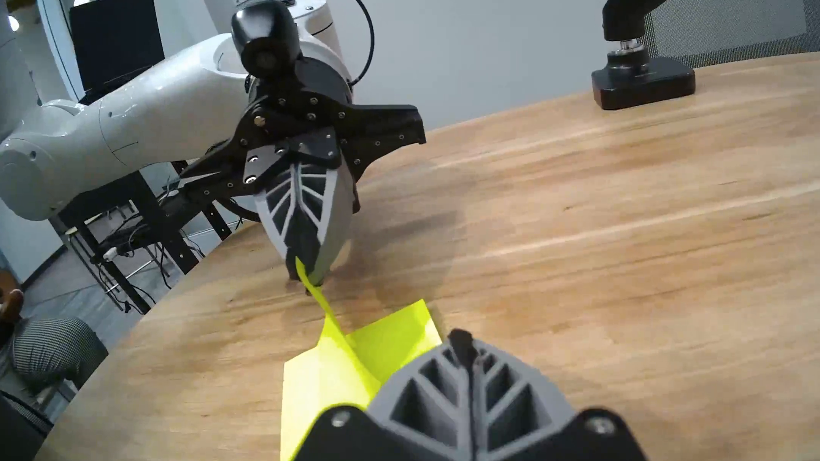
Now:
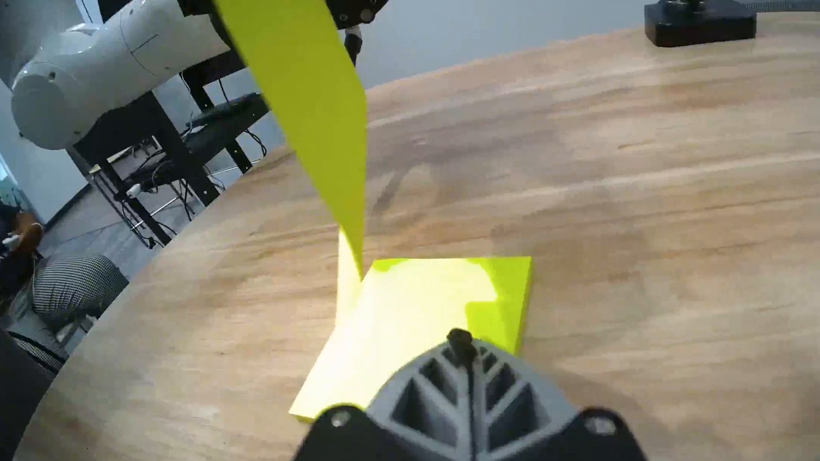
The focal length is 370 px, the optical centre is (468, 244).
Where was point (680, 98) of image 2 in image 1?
[620, 159]
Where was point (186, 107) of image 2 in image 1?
[163, 171]
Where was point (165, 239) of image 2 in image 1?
[141, 303]
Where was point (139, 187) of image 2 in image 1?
[116, 251]
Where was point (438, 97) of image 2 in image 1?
[406, 165]
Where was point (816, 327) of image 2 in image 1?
[736, 360]
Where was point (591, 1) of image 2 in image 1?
[551, 62]
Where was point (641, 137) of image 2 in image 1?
[583, 198]
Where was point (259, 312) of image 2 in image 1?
[239, 375]
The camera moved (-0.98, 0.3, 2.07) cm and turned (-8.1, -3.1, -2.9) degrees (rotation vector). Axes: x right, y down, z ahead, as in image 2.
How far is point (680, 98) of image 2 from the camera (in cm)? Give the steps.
Match in image 1: (620, 159)
Lens distortion: too large to triangulate
Estimated depth: about 23.2 cm
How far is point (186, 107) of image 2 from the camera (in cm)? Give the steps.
Match in image 1: (163, 171)
Lens distortion: too large to triangulate
Estimated depth: about 197.8 cm
